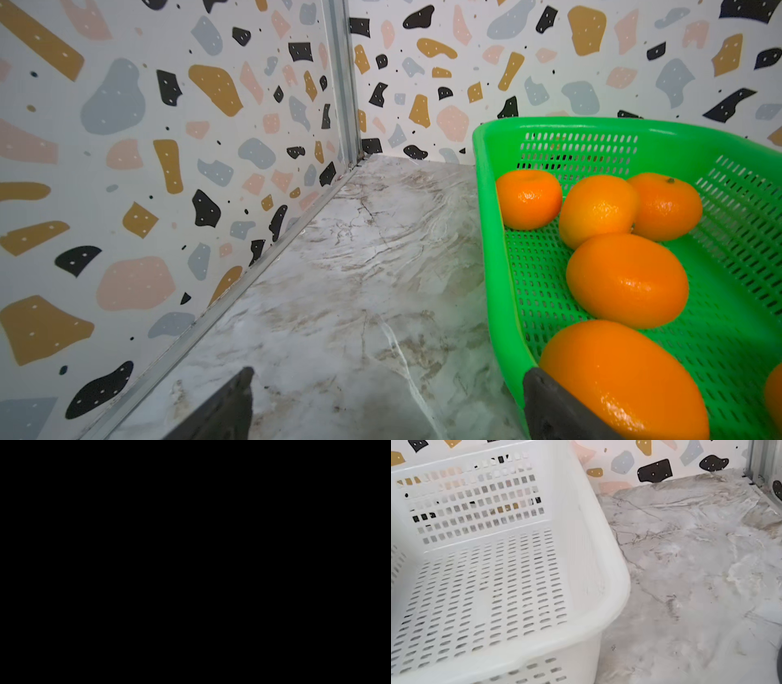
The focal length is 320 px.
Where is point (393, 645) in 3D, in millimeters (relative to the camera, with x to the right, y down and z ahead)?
(-186, 78, 328)

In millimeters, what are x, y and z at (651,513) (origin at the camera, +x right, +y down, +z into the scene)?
(92, -60, 435)

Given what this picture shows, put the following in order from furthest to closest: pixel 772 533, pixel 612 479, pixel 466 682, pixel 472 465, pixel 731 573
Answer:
pixel 612 479, pixel 472 465, pixel 772 533, pixel 731 573, pixel 466 682

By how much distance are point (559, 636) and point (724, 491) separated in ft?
1.25

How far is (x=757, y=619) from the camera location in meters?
0.26

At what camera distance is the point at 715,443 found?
508 mm

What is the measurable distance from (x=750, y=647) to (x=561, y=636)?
175 mm

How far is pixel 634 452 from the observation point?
1.696 feet

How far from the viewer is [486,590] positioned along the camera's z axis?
1.203 ft

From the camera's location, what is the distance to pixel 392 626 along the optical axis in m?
0.35

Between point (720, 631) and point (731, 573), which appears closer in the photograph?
point (720, 631)

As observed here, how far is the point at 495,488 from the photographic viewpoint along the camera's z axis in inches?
17.43

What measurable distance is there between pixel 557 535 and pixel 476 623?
0.15 metres

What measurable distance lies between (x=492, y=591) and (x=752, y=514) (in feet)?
1.07

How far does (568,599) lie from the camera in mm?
328

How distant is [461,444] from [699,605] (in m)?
0.42

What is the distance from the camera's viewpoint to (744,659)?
236 millimetres

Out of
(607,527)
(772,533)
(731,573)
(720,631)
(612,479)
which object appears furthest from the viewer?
(612,479)

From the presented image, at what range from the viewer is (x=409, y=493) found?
17.01 inches

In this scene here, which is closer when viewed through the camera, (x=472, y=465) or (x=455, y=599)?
(x=455, y=599)

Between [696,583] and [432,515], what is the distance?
344mm

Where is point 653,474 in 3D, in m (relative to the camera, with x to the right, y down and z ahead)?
(0.115, -0.134, 0.535)

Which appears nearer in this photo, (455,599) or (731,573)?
(731,573)
